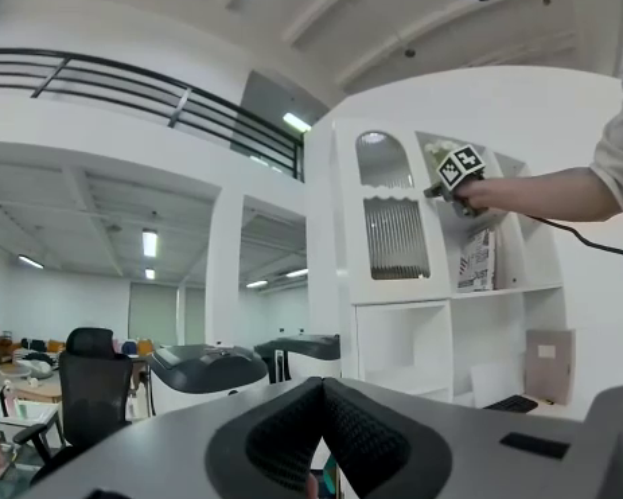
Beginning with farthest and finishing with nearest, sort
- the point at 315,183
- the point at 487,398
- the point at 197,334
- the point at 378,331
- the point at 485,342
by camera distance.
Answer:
the point at 197,334 → the point at 315,183 → the point at 378,331 → the point at 485,342 → the point at 487,398

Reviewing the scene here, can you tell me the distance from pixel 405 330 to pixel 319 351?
569 mm

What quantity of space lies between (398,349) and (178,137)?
241.1cm

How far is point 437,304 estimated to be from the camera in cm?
50.0

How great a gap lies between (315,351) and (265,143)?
8.222 ft

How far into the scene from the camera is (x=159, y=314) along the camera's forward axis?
4.94 m

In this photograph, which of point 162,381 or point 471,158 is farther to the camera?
point 162,381

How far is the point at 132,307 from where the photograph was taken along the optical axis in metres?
4.52

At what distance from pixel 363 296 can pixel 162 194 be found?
2513 mm

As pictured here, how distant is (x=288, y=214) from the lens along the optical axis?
2.30 meters

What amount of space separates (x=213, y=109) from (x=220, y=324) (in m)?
2.27

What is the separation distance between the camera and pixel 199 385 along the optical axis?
597mm

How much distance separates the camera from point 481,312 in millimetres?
823

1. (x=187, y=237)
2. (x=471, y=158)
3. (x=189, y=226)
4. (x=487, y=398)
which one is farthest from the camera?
(x=187, y=237)

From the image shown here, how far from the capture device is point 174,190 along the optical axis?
1.99 m

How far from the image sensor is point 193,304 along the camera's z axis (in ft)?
17.36

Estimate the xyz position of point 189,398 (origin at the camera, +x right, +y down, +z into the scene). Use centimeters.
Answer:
(-45.3, 52.2, 55.5)

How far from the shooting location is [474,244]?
0.72m

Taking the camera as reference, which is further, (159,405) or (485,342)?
(485,342)

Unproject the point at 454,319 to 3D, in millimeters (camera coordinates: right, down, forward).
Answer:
(721, 336, 853)

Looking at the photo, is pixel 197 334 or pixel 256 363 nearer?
pixel 256 363

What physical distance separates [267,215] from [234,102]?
1.68m

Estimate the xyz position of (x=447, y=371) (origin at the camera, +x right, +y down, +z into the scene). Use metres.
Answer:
(0.389, 0.340, 0.446)
